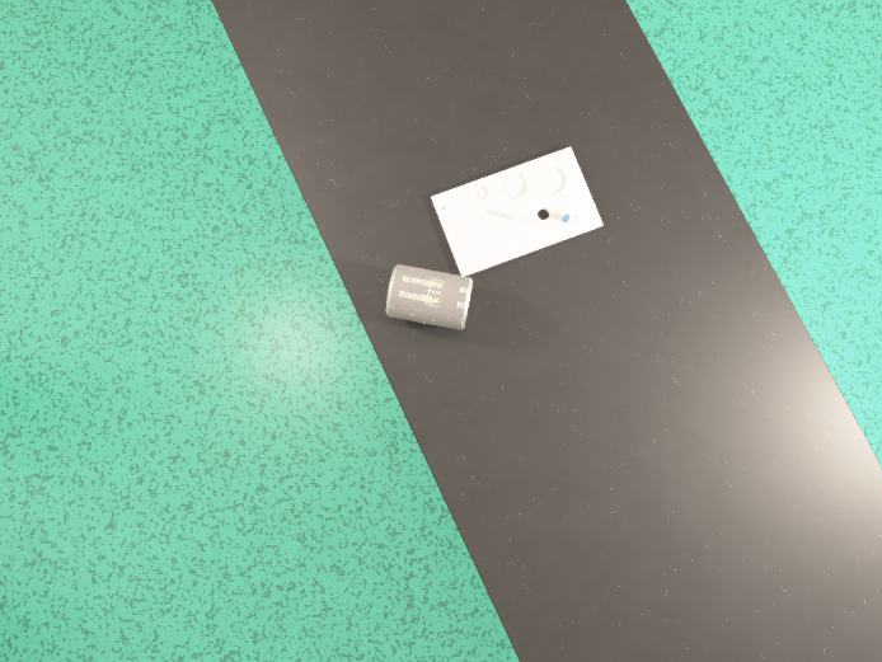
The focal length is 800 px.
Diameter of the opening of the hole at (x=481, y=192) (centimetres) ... 2 centimetres
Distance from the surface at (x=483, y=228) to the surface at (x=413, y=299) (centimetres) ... 16 centimetres
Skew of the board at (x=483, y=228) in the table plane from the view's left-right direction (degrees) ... 20 degrees
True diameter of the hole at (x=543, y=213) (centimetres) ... 2 centimetres
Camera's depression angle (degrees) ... 82 degrees
